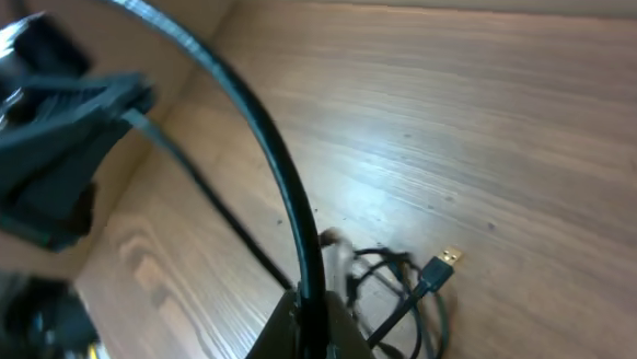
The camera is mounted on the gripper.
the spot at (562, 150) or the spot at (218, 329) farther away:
The spot at (218, 329)
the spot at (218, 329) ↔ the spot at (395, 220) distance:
325 mm
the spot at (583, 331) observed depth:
319 mm
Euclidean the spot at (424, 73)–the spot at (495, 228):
235 mm
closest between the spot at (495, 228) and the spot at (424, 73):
The spot at (495, 228)
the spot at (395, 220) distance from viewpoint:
450 mm
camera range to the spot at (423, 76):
499 mm
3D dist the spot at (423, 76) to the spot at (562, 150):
202 mm
